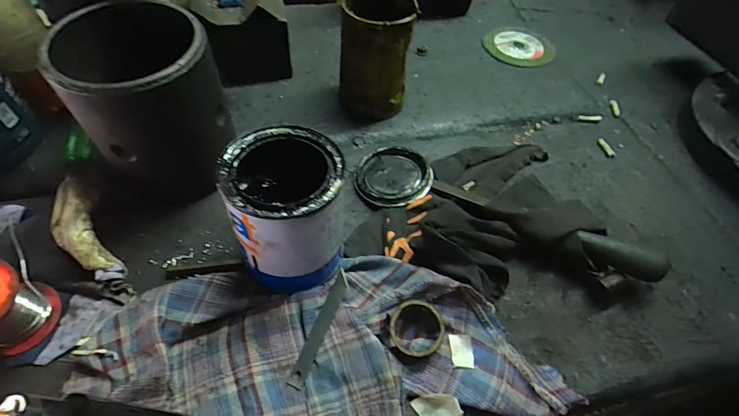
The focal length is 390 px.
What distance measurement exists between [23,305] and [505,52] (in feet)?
1.919

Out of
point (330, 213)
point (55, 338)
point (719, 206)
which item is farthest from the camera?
point (719, 206)

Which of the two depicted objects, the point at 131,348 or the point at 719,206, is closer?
the point at 131,348

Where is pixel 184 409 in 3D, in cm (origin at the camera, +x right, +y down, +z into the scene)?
(-12.5, 13.7, 26.6)

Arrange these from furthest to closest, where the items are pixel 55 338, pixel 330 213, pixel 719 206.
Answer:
pixel 719 206, pixel 55 338, pixel 330 213

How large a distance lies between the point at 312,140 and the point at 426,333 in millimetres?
170

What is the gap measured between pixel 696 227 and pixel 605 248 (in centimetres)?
13.0

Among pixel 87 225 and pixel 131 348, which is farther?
pixel 87 225

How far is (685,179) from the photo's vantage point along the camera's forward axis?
421mm

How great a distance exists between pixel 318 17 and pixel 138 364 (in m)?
0.476

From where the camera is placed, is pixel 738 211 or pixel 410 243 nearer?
pixel 410 243

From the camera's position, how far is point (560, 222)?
0.330m

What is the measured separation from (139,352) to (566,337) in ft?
1.050

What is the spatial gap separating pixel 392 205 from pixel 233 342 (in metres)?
0.176

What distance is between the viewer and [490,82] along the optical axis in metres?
0.505

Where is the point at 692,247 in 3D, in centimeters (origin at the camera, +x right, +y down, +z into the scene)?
(29.8, 3.7, 36.4)

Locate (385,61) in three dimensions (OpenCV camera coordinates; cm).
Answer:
(1.6, -14.3, 38.6)

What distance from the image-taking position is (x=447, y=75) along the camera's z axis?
0.510 meters

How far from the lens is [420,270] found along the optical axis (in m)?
0.316

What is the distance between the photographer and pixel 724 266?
355mm

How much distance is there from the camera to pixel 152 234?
34.6 cm

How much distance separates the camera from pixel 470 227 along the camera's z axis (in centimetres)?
31.9

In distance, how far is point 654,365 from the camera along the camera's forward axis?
0.978 ft
